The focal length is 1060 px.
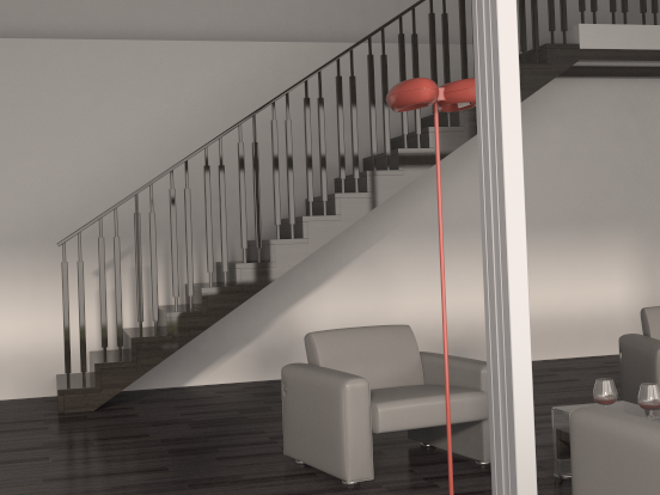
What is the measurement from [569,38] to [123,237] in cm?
425

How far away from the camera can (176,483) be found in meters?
5.50

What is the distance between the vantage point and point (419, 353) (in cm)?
611

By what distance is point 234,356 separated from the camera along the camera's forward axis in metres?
9.31

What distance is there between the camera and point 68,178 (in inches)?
352

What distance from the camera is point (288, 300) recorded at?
9434 millimetres

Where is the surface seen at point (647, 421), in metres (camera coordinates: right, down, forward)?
(1.12, 0.61, 3.73)

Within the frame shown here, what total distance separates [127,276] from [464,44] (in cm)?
346

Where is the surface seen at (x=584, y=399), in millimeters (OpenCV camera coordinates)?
(1827, 1094, 7643)

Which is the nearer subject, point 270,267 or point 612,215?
point 270,267

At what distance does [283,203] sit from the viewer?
30.9 ft

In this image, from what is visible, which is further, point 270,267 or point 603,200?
point 603,200

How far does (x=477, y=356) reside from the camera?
32.5ft

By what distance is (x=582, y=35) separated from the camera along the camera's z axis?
29.8ft

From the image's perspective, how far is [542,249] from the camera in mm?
10072

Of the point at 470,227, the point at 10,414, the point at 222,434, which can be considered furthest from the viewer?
the point at 470,227

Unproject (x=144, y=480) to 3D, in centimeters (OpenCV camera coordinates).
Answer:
(-98, 122, 561)

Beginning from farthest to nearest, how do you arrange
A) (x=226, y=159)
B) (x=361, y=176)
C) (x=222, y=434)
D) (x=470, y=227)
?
(x=470, y=227) > (x=226, y=159) > (x=361, y=176) > (x=222, y=434)

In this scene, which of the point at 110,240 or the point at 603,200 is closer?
the point at 110,240

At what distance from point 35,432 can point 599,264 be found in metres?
5.61

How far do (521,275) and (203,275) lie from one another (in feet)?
22.1

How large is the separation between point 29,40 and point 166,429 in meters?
3.73

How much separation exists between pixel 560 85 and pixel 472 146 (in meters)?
1.09
